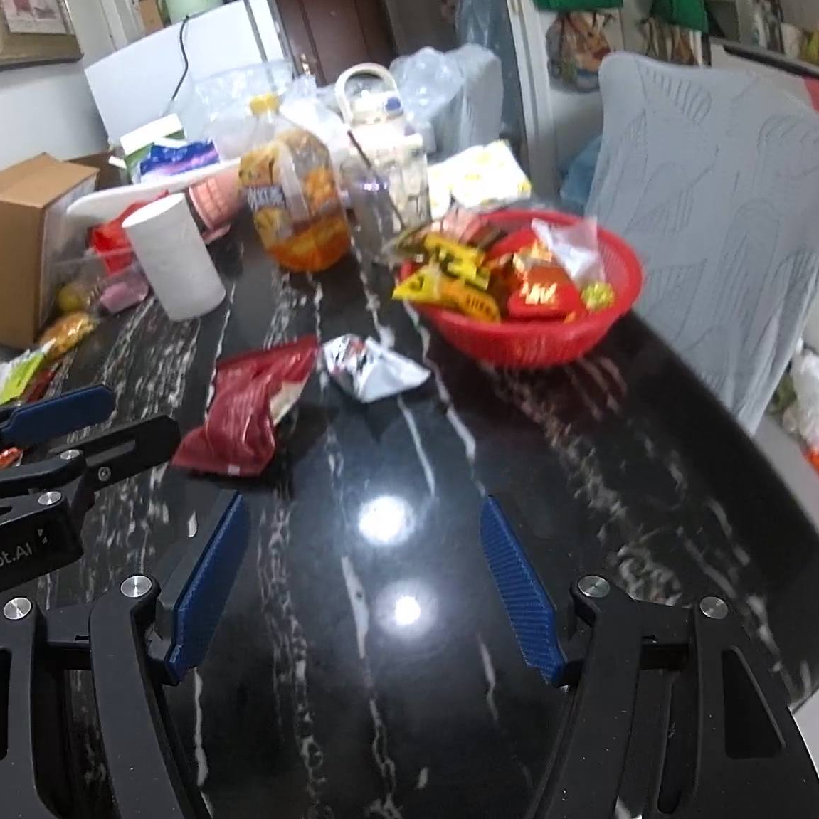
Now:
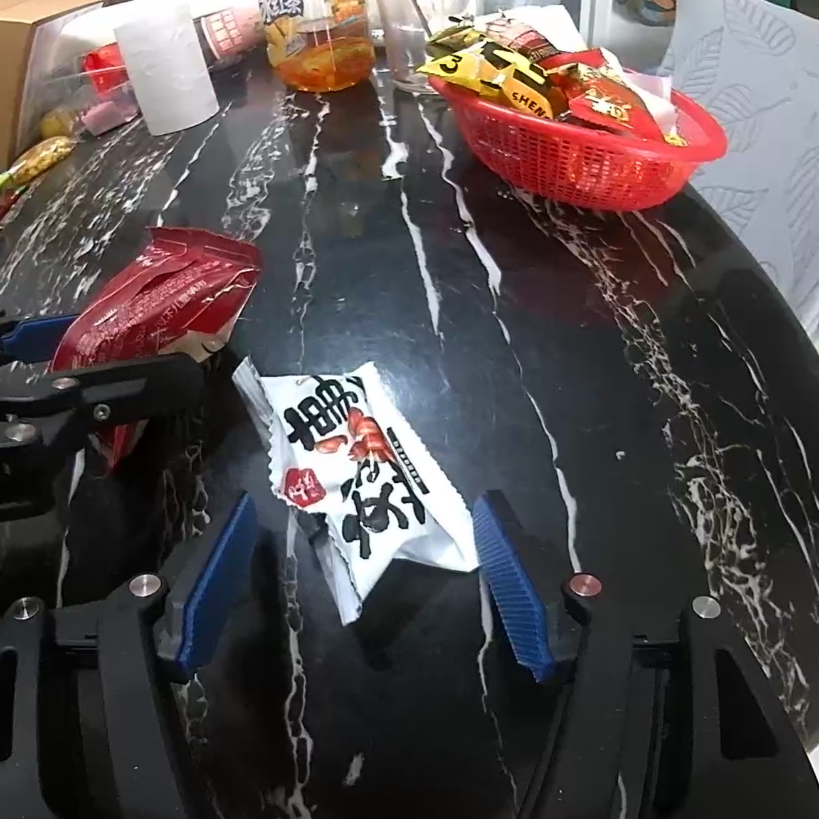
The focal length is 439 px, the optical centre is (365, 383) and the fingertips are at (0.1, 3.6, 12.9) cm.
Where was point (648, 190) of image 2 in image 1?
[578, 349]
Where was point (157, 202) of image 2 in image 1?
[199, 399]
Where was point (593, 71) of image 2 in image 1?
[525, 259]
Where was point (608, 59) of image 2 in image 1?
[537, 230]
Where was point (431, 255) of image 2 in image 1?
[423, 436]
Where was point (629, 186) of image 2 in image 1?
[562, 351]
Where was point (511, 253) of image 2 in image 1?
[481, 424]
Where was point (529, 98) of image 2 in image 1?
[479, 300]
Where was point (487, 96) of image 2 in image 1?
[448, 306]
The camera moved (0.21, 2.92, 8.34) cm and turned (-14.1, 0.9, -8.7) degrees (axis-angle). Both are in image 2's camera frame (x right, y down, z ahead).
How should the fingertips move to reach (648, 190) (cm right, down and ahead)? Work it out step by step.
In image 1: (578, 349)
Lens distortion: too large to triangulate
Estimated depth ≈ 16.9 cm
Right of the camera ≈ 14.0 cm
Down from the camera ≈ -9.6 cm
From the fingertips = (right, down, depth) - fingertips = (14.0, -9.6, 16.9) - (0.1, 3.6, 12.9) = (13.9, -13.2, 4.0) cm
Would the fingertips close on that exact spot? no
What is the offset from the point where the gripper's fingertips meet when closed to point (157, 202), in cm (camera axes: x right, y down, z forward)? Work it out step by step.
In image 1: (199, 399)
Lens distortion: too large to triangulate
Estimated depth ≈ 26.0 cm
Right of the camera ≈ -14.3 cm
Down from the camera ≈ -12.5 cm
From the fingertips = (right, down, depth) - fingertips = (-14.3, -12.5, 26.0) - (0.1, 3.6, 12.9) = (-14.4, -16.1, 13.1) cm
Would the fingertips close on that exact spot? no
